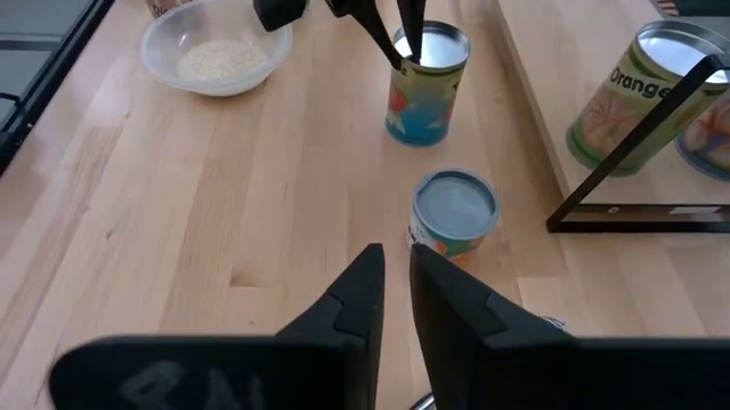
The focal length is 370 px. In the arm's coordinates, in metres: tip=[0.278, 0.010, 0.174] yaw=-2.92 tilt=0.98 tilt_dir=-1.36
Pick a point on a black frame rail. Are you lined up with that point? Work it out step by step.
Black frame rail: at (703, 218)
Going straight down, the gripper lands at: (371, 384)
Gap right in the picture ≈ 0.300 m
Gap up in the picture ≈ 0.136 m
Picture right, in the arm's axes = (cos(yaw), sin(yaw)) = (cos(-2.92), sin(-2.92)) = (-0.976, -0.220)
Picture up, in the arm's axes = (-sin(yaw), cos(yaw)) = (0.220, -0.976)
Move = gap right × picture right + gap up × picture up = 0.300 × (-0.976, -0.220) + 0.136 × (0.220, -0.976) = (-0.263, -0.199) m
Target = tip + move = (0.278, 0.010) + (-0.263, -0.199) = (0.015, -0.189) m
Length of the move = √((-0.263)² + (-0.199)²) = 0.330 m
Lined up (within 0.02 m)? 0.330 ≥ 0.02, so no
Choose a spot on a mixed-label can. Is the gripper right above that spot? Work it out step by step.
Mixed-label can: at (424, 84)
Going straight down, the gripper lands at: (371, 384)
Gap right in the picture ≈ 0.045 m
Gap up in the picture ≈ 0.224 m
Picture right, in the arm's axes = (cos(yaw), sin(yaw)) = (cos(-2.92), sin(-2.92)) = (-0.976, -0.220)
Picture up, in the arm's axes = (-sin(yaw), cos(yaw)) = (0.220, -0.976)
Move = gap right × picture right + gap up × picture up = 0.045 × (-0.976, -0.220) + 0.224 × (0.220, -0.976) = (0.005, -0.229) m
Target = tip + move = (0.278, 0.010) + (0.005, -0.229) = (0.283, -0.219) m
Length of the move = √(0.005² + (-0.229)²) = 0.229 m
Lined up (within 0.02 m)? 0.229 ≥ 0.02, so no
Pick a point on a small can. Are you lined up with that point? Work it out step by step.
Small can: at (454, 210)
Going straight down, the gripper lands at: (371, 384)
Gap right in the picture ≈ 0.062 m
Gap up in the picture ≈ 0.113 m
Picture right, in the arm's axes = (cos(yaw), sin(yaw)) = (cos(-2.92), sin(-2.92)) = (-0.976, -0.220)
Picture up, in the arm's axes = (-sin(yaw), cos(yaw)) = (0.220, -0.976)
Move = gap right × picture right + gap up × picture up = 0.062 × (-0.976, -0.220) + 0.113 × (0.220, -0.976) = (-0.036, -0.124) m
Target = tip + move = (0.278, 0.010) + (-0.036, -0.124) = (0.242, -0.114) m
Length of the move = √((-0.036)² + (-0.124)²) = 0.129 m
Lined up (within 0.02 m)? 0.129 ≥ 0.02, so no
